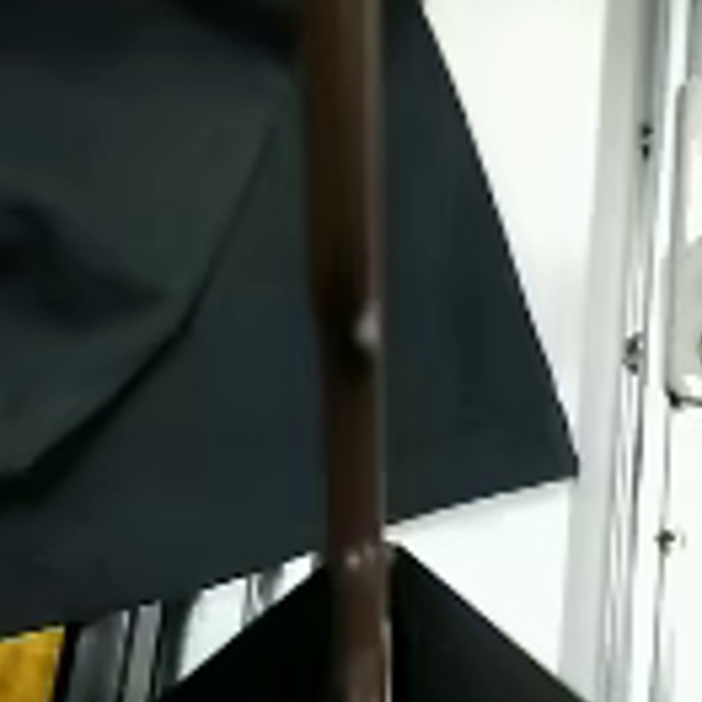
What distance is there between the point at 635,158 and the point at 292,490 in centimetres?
14.8

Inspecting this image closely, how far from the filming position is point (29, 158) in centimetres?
31.9

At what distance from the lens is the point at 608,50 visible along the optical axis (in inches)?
15.50

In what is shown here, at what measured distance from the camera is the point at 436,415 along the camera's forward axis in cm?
34.6

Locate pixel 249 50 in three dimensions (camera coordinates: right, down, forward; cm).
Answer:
(-2.7, -8.1, 35.0)

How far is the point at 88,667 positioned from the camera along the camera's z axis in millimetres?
308

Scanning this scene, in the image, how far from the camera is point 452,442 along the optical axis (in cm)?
34.5

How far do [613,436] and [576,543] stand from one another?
0.033 metres

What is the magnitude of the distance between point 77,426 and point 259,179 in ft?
0.273

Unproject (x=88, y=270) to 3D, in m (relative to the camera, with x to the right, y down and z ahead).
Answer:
(-0.065, -0.020, 0.319)

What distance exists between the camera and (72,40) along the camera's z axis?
0.332m

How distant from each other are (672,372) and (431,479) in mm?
76

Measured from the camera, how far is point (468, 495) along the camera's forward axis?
343 millimetres

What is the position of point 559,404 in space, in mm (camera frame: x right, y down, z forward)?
(58, 15, 357)

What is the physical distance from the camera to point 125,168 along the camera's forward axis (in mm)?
329

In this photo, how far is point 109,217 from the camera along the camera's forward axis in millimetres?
323

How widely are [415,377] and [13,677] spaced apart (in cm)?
12.8

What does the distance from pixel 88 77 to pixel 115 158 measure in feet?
0.073
